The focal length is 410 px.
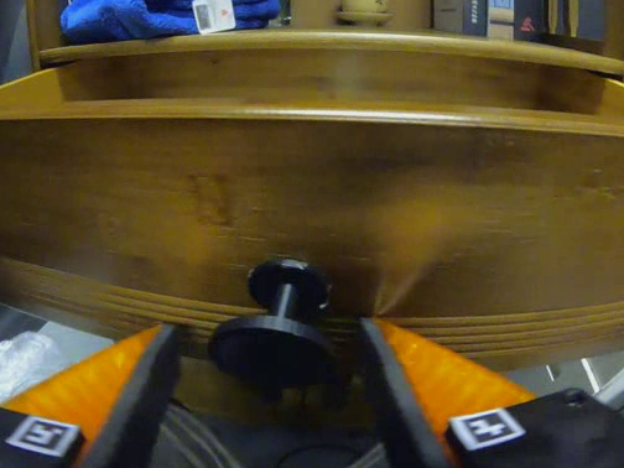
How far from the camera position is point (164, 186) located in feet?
0.423

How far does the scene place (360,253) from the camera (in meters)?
0.140

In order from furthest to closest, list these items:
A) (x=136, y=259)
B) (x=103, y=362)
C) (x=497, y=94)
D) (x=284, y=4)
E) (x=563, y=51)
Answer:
(x=284, y=4) → (x=497, y=94) → (x=563, y=51) → (x=136, y=259) → (x=103, y=362)

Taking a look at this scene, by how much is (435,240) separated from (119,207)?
4.47 inches

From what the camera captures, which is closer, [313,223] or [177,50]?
[313,223]

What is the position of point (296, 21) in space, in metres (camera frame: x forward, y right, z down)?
(0.601, -0.019, -0.411)

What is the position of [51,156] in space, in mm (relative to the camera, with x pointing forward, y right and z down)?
(125, -96, -30)

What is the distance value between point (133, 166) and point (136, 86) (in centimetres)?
28.5

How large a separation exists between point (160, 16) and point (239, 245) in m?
0.247

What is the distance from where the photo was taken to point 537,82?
0.315m

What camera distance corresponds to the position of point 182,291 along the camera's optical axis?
16.3 cm

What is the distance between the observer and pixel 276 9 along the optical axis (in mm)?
375

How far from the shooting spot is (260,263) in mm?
147

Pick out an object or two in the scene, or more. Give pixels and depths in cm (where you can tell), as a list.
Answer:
- folded blue towel (165, 8): 26.5 cm
- crumpled clear plastic bag (4, 364)
- tabletop (332, 42): 27.8 cm
- round black knob (276, 329)

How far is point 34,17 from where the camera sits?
25.6 cm

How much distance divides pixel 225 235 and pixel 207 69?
26.0 cm

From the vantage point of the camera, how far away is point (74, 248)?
0.155 m

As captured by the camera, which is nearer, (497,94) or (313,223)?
(313,223)
